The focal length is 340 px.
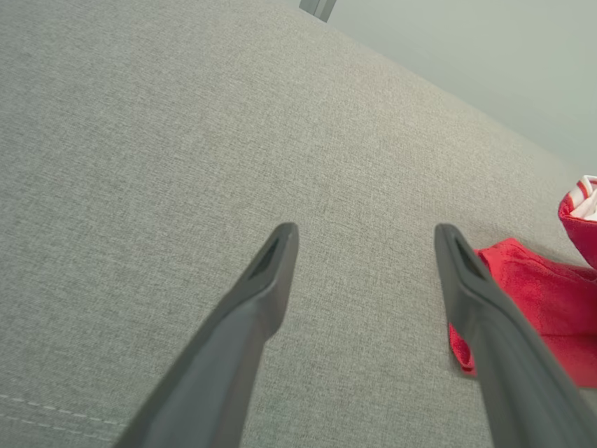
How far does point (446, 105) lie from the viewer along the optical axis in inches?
15.10

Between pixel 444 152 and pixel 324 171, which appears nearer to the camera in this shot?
pixel 324 171

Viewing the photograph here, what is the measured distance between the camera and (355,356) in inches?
7.53

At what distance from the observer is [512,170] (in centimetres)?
34.1

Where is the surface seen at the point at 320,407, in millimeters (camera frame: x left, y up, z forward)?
(-12, -96, 180)

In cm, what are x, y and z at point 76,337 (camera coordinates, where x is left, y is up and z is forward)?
(9.7, -5.0, 16.6)

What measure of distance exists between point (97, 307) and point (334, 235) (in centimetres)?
12.8

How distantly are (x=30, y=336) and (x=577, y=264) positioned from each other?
0.395 m

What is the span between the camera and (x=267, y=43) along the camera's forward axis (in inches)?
12.41

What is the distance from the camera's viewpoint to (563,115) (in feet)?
2.231

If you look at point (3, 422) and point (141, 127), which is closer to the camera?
point (3, 422)

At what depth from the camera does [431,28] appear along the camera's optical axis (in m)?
0.647

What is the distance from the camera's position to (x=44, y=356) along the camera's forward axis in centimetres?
16.0

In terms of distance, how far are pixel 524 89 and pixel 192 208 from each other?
77.9 centimetres

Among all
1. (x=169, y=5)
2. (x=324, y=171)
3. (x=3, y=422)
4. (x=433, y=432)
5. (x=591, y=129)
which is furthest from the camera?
(x=591, y=129)

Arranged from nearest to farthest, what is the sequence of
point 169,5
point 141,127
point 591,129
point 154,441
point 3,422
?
point 154,441, point 3,422, point 141,127, point 169,5, point 591,129

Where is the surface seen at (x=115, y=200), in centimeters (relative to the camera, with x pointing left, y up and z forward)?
(9.4, 1.2, 19.3)

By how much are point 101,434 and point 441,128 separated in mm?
349

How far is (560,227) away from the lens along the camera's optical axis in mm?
308

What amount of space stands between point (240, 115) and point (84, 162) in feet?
0.322

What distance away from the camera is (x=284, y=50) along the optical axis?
1.044 ft

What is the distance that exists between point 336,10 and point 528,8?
37.5 centimetres

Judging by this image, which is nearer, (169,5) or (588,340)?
(588,340)
